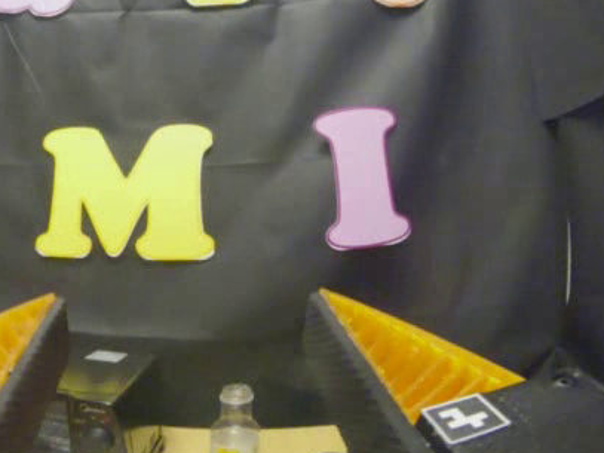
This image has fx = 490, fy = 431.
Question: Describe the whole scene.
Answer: Two big cutout letters, a yellow M and a pinkish-purple I, hang on a dark backdrop, with parts of other cutouts at the top edge. Below them are a small clear bottle and a dark box-like object. Black and orange gripper fingers reach in from the lower left and right.

Question: How far into the scene is the spot at 294,28, counting from the camera, in cm? Number only.
Answer: 91.5

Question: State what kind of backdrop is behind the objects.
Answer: A dark, wrinkled sheet

Question: Which is further into the scene, the spot at 475,220 or the point located at 94,424?
Answer: spot at 475,220

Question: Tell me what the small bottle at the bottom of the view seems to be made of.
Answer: It seems to be made of clear glass or plastic.

Question: Please determine how far apart the spot at 134,36 and the point located at 94,424 are. Use cm. Number only.
Answer: 84.0

Question: From the camera, how far is the spot at 578,207, in cm? Number only.
Answer: 85.3

